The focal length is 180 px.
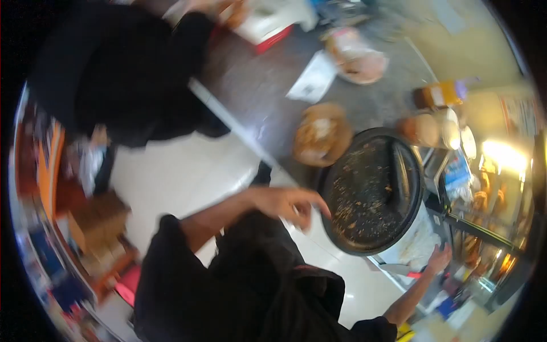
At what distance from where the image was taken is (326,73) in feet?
1.349

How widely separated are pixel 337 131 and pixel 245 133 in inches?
9.25

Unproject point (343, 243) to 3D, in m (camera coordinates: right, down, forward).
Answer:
(0.182, 0.196, 0.439)

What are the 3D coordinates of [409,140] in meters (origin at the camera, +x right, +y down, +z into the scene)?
(0.388, -0.096, 0.405)

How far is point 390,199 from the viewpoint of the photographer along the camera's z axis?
0.454 m

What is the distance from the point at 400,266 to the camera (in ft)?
1.904

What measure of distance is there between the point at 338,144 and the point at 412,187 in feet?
1.041

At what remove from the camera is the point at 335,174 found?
0.412 meters

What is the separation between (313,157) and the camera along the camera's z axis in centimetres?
41.3

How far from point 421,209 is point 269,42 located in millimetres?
837

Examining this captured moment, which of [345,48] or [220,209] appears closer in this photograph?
[220,209]

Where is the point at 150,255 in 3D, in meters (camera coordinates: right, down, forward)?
(-0.235, 0.151, 0.232)

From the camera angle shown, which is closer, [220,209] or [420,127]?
[220,209]

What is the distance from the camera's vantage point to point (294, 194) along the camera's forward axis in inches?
11.58

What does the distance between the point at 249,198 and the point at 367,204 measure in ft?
1.160

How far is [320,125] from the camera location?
1.316ft

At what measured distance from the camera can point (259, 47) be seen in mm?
402

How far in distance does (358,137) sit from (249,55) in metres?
0.373

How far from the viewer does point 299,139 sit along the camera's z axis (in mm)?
406

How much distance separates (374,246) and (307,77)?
54.1 cm
